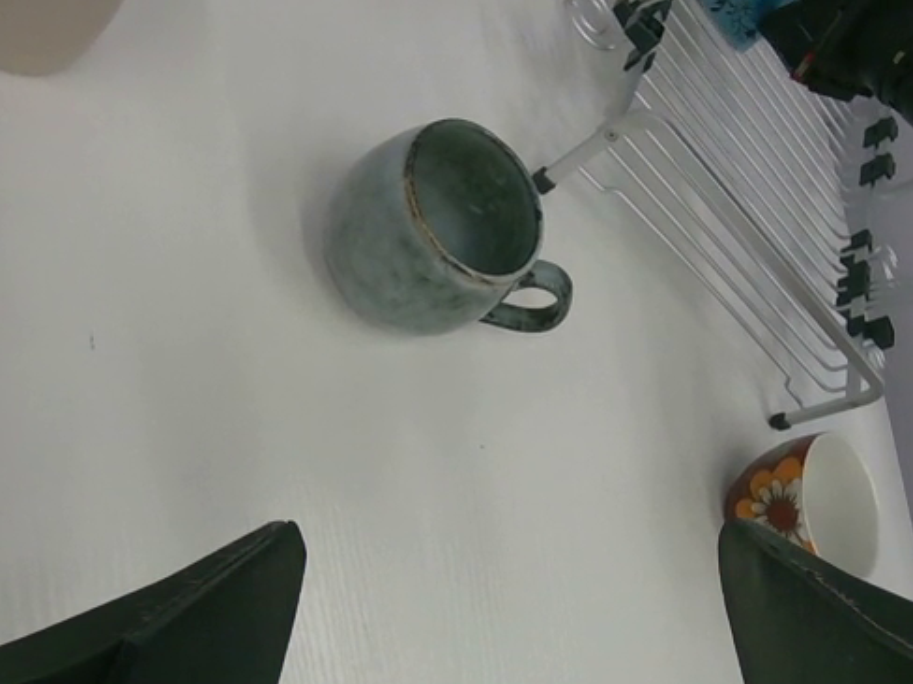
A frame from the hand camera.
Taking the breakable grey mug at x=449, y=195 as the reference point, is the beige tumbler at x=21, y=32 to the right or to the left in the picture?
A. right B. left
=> B
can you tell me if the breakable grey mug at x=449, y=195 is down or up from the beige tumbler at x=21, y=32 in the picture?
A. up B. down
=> B
